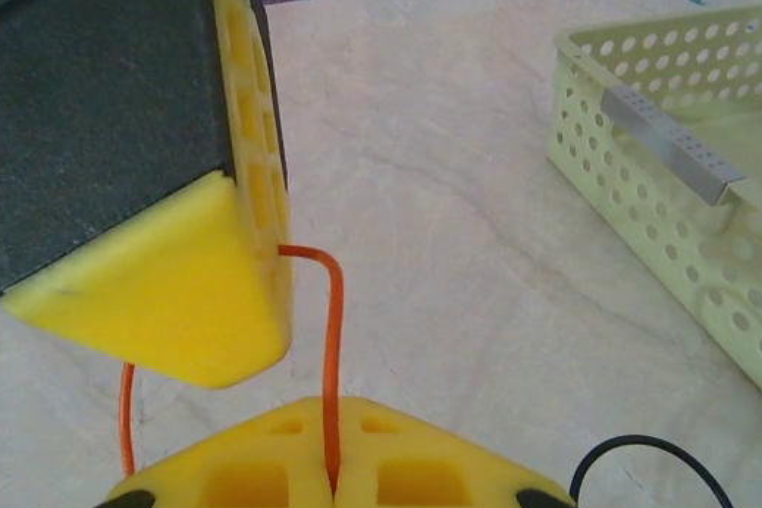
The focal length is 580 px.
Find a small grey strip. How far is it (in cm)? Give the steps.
Location: (705, 172)
Endpoints: (656, 155), (681, 126)
Span in pixels = sqrt((681 - 656)**2 + (155 - 126)**2) = 38 px
Real span ~ 1.6 cm
Distance from the camera = focal length * real span / span in pixels = 580 * 1.6 / 38 = 24.4 cm
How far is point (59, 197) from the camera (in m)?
0.068
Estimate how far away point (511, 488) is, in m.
0.063
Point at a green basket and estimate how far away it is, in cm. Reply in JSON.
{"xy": [676, 132], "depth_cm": 25.1}
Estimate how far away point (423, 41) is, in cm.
51.1
